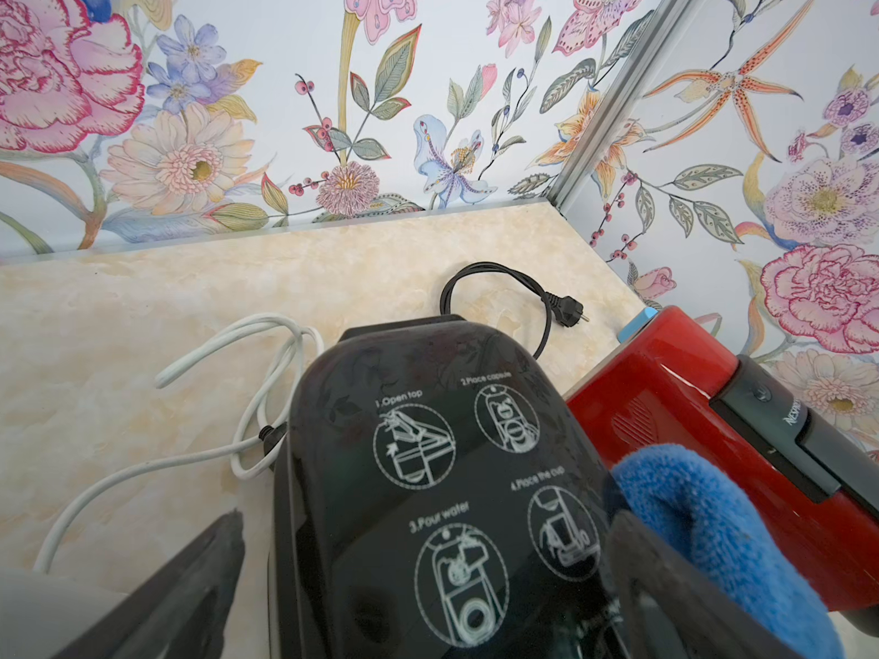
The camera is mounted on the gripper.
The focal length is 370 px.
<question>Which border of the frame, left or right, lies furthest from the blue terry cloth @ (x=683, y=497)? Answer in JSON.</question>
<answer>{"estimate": "left"}</answer>
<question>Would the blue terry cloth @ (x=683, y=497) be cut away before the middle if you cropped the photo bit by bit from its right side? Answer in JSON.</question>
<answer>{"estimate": "yes"}</answer>
